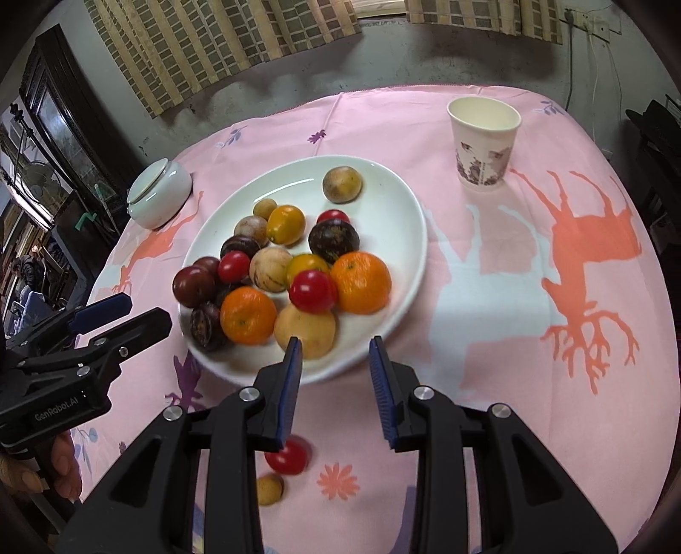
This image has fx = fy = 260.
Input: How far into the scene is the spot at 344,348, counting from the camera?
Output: 18.8 cm
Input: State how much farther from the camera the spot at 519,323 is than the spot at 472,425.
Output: 9.9 cm
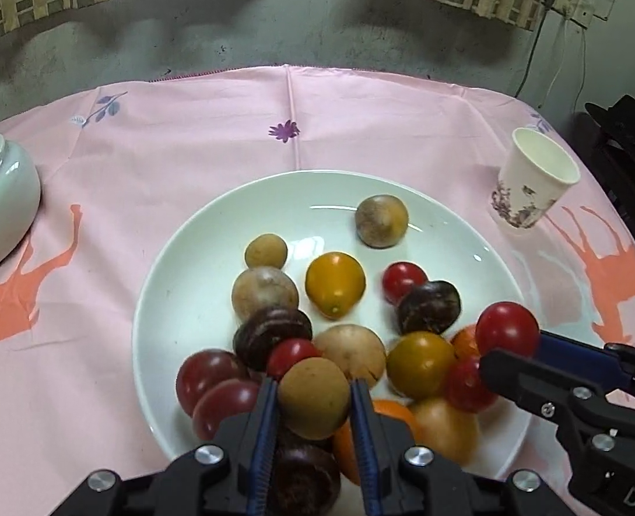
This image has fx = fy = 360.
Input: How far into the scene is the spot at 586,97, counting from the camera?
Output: 92.1 cm
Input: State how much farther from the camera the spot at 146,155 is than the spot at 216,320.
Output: 8.6 cm
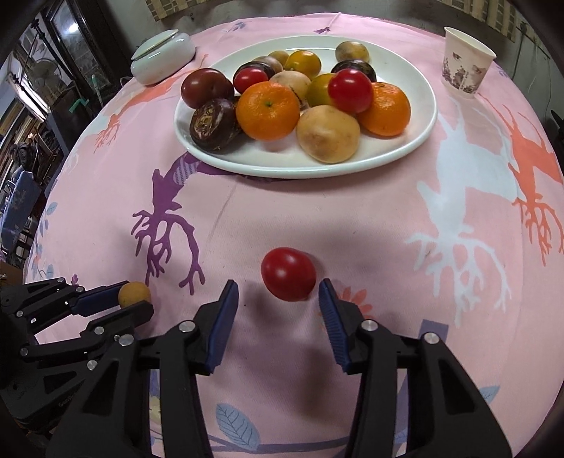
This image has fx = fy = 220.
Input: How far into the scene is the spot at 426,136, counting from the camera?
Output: 11.5 cm
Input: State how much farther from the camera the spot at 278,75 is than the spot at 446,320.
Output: 5.4 cm
